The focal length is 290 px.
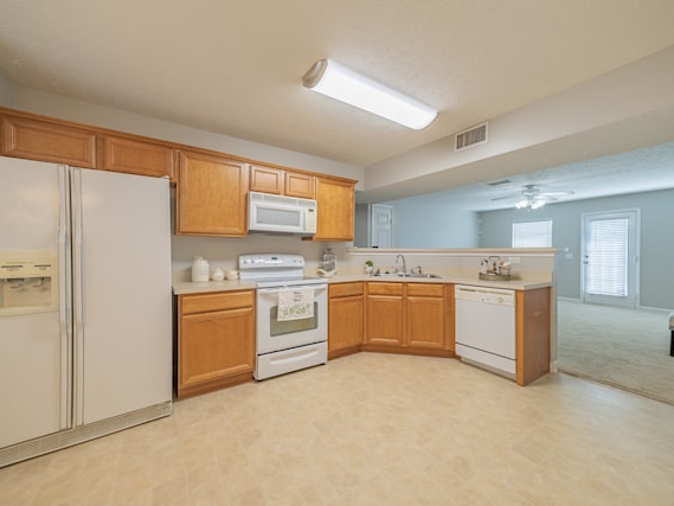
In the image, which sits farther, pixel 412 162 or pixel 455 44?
pixel 412 162

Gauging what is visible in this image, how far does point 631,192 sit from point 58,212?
900 centimetres

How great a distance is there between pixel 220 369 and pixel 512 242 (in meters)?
8.54

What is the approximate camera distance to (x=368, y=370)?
9.81 ft

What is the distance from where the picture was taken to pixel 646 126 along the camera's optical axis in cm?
208

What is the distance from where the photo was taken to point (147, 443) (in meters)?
1.89

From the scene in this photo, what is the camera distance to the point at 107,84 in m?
2.27

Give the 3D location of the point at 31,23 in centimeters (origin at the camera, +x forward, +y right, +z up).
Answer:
(167, -170, 128)

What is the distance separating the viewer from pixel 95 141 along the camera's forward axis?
7.58ft

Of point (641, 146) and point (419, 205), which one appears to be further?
point (419, 205)

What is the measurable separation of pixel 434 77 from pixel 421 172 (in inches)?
58.8

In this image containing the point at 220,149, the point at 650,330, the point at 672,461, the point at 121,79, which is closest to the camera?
the point at 672,461

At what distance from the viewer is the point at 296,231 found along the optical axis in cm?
330

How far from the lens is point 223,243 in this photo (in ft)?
10.6

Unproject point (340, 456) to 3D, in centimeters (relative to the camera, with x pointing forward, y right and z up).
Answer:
(174, 2, -122)

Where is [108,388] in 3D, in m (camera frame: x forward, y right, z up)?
(1.99, -1.52, -0.90)

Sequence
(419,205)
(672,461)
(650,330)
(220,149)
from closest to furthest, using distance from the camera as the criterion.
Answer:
(672,461) < (220,149) < (650,330) < (419,205)

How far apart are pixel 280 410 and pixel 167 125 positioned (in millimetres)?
2821

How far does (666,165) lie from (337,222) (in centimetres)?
490

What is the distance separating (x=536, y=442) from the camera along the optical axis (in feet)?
6.01

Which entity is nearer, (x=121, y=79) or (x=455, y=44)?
(x=455, y=44)

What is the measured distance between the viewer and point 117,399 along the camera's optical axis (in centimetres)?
201

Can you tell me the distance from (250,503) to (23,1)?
2.76 meters
